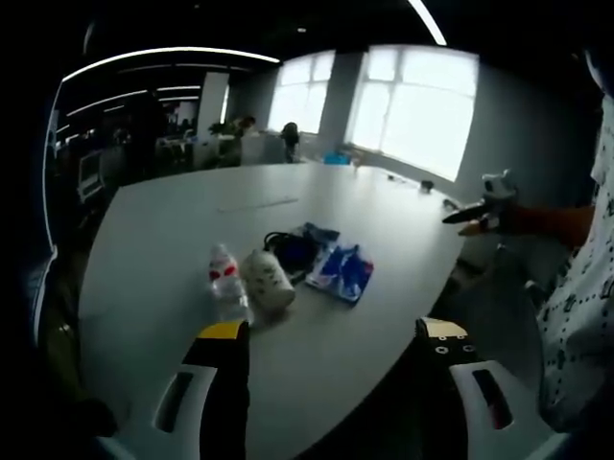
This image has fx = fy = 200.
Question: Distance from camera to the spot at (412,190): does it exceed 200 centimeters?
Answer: No.

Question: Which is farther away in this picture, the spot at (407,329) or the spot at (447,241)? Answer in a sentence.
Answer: Out of the spot at (407,329) and the spot at (447,241), the one further from the camera is the spot at (447,241).

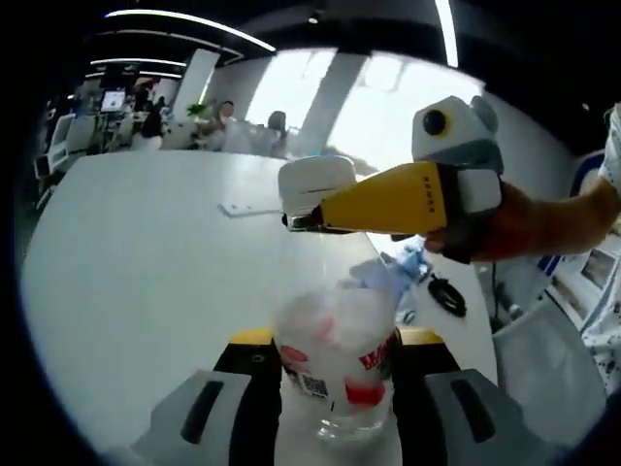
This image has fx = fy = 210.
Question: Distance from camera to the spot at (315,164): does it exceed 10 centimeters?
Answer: No.

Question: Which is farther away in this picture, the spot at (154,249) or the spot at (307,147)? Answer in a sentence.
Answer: Out of the spot at (154,249) and the spot at (307,147), the one further from the camera is the spot at (307,147).

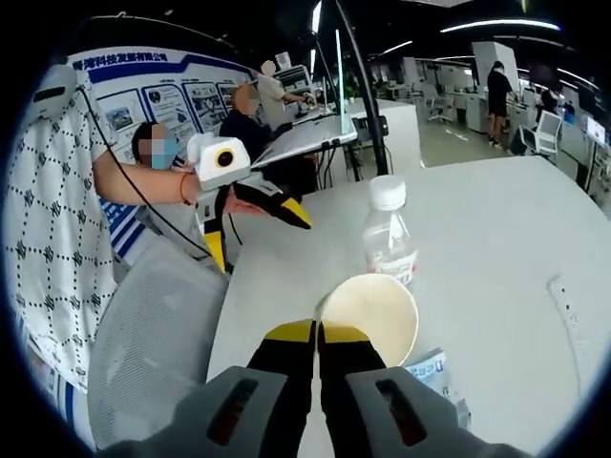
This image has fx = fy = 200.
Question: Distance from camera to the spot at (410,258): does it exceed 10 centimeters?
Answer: Yes.

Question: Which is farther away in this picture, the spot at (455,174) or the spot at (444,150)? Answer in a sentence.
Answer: Out of the spot at (455,174) and the spot at (444,150), the one further from the camera is the spot at (444,150).

